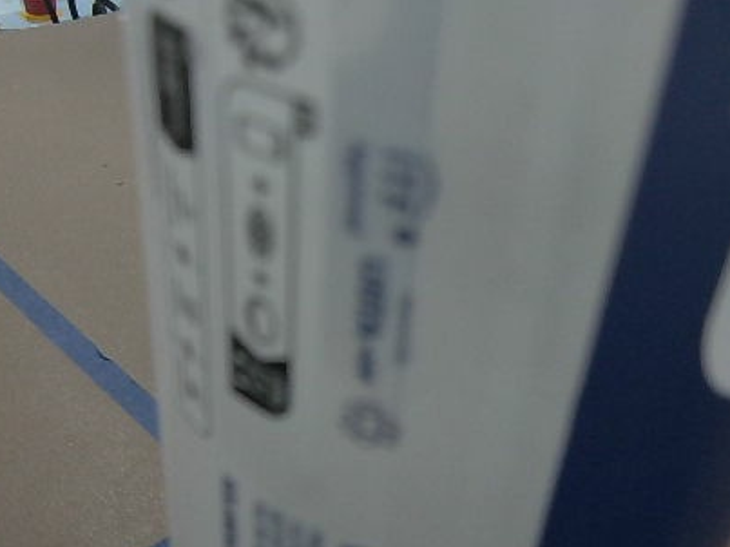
> Distance of the point at (678, 408) from the lens (millimetres)?
92 mm.
> In terms of distance to the camera, which is greater: the point at (75, 399) or the point at (42, 526)?
The point at (75, 399).
> quick q: the point at (288, 372) under 48 mm from the cam? True or false?
False.
> What distance separates the point at (258, 412) from the camera (millimetres)?
96 mm.
> How much distance separates the camera from the point at (296, 163) (millimetres)?
81 mm.
> How far is it from the point at (42, 526) over to the point at (296, 163) (millimetres)?
203 mm.
> The point at (605, 29): more than 31 mm from the lens or not? True or false?
True.
